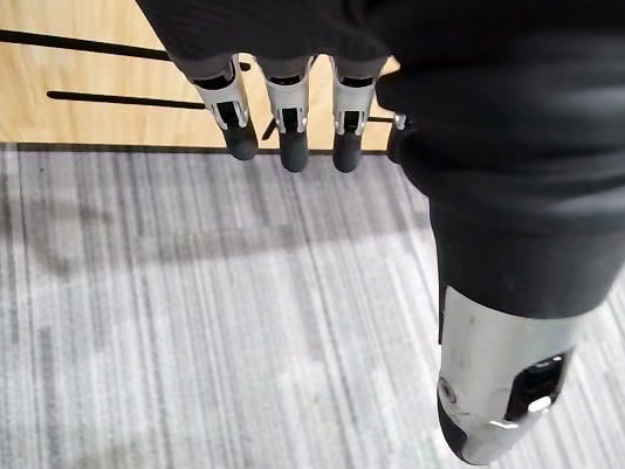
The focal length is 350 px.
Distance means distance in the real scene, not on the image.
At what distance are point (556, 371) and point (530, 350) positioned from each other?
1.2 cm

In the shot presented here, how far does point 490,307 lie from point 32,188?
2.423 ft

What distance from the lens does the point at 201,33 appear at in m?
0.09

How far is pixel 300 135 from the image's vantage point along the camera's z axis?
0.17 meters

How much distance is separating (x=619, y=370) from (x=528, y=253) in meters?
1.32

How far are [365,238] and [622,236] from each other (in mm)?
776

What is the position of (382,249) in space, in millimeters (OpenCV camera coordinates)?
(168, 37, 843)

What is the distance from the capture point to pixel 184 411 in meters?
0.56

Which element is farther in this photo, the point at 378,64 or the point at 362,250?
the point at 362,250

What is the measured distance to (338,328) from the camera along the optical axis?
0.73 metres

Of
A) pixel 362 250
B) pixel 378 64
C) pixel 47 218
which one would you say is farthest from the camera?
pixel 362 250

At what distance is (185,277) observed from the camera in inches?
25.77

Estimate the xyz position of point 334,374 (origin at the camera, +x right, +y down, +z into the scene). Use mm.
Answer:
(43, 280, 688)

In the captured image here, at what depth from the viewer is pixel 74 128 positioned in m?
0.61

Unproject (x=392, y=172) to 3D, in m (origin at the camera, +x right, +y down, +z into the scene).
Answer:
(0.215, -0.165, 0.945)

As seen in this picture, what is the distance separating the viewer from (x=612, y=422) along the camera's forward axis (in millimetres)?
902

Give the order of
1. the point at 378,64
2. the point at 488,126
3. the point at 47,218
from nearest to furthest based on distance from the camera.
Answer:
the point at 488,126 → the point at 378,64 → the point at 47,218

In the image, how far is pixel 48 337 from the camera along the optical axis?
0.54 meters

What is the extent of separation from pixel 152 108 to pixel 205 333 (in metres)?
0.39

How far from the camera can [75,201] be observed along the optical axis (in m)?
0.64

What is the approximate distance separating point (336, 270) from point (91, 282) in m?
0.45

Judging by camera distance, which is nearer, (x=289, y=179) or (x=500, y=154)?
(x=500, y=154)
